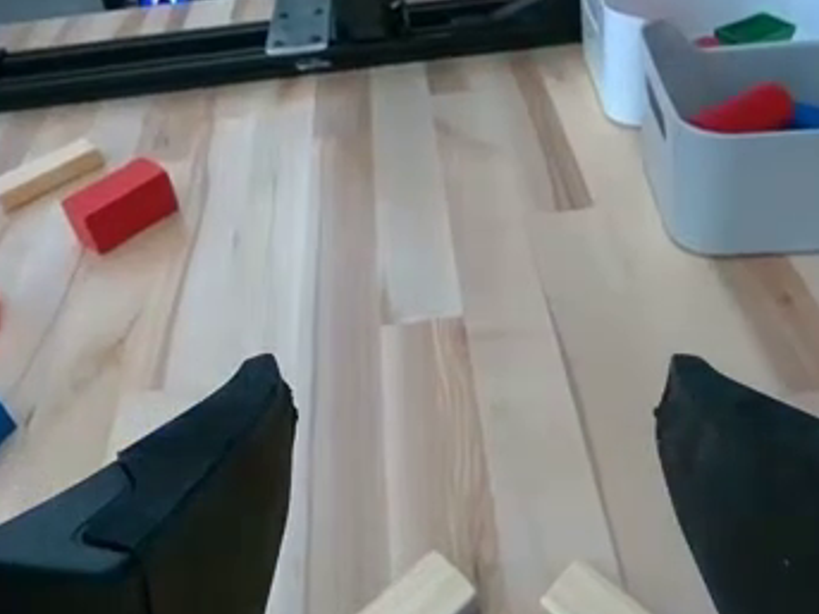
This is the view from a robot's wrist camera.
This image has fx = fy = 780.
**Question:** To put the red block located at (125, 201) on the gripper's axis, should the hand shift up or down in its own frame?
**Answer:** down

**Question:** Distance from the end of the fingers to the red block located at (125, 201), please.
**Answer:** 0.413 m

